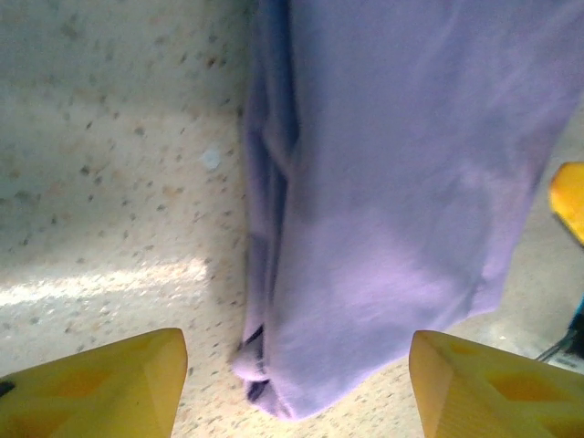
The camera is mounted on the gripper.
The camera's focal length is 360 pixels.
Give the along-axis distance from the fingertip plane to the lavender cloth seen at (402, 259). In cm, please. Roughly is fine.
around 7cm
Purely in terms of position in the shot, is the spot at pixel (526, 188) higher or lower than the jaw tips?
higher
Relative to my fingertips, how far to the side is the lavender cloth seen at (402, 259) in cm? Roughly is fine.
right: 5cm
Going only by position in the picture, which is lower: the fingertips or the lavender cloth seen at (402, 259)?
the fingertips
